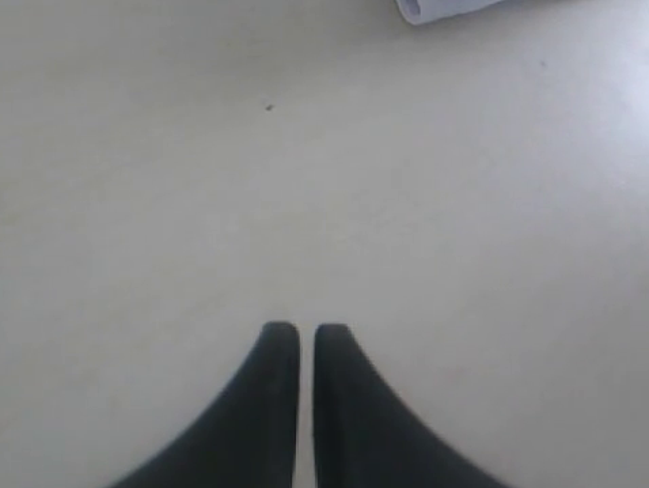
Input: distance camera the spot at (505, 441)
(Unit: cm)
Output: 26 cm or so.
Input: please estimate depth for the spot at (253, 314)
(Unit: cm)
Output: The depth is 24 cm.
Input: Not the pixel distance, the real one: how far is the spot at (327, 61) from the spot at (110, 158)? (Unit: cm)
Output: Roughly 11 cm in a straight line.
